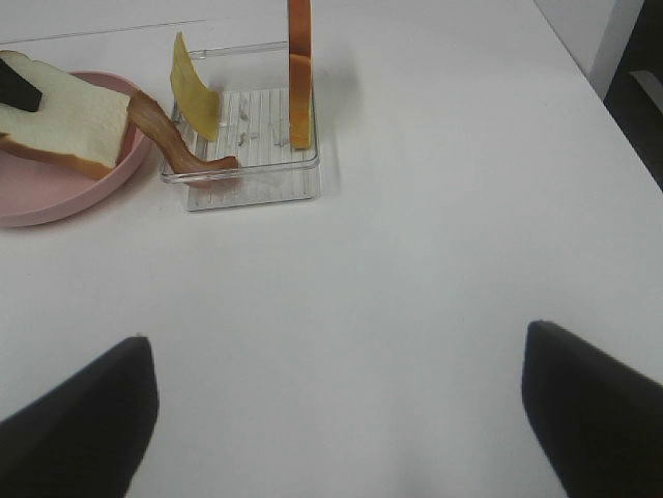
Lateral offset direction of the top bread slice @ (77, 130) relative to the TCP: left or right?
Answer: left
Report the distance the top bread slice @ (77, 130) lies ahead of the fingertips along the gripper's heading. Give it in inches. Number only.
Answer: 14.8
